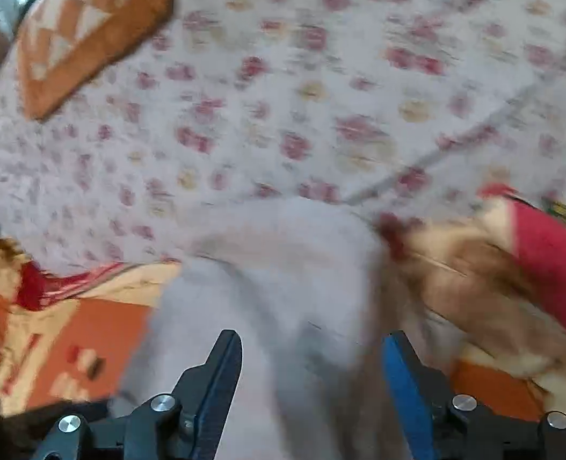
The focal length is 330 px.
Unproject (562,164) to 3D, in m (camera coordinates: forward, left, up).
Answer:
(0.220, -0.254, 0.067)

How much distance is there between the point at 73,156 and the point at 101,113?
113 mm

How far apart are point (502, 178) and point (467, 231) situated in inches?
2.39

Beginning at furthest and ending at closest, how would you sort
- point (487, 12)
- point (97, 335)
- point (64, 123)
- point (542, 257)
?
point (64, 123) > point (97, 335) > point (487, 12) > point (542, 257)

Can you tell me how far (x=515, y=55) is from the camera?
0.214 metres

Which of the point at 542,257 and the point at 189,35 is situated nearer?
the point at 542,257

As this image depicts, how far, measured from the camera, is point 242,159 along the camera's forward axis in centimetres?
34.5

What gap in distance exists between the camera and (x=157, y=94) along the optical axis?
1.231 feet

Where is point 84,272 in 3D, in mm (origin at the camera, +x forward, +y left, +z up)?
(528, 367, -70)

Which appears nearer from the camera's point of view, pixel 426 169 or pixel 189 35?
pixel 426 169

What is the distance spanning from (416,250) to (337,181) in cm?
9.8

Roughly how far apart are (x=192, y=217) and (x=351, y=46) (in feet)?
0.849

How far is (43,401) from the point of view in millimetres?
326

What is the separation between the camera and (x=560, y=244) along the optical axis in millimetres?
178

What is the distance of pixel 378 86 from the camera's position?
0.279 meters

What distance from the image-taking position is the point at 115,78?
15.17 inches

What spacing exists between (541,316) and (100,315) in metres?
0.530

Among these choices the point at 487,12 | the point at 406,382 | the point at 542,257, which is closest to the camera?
the point at 406,382

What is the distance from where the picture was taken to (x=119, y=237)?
455mm

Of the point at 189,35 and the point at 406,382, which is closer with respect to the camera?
the point at 406,382

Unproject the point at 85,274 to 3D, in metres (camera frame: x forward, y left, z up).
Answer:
(0.521, 0.361, -0.074)

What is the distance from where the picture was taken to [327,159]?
0.310 m

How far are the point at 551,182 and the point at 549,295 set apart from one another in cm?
12.1
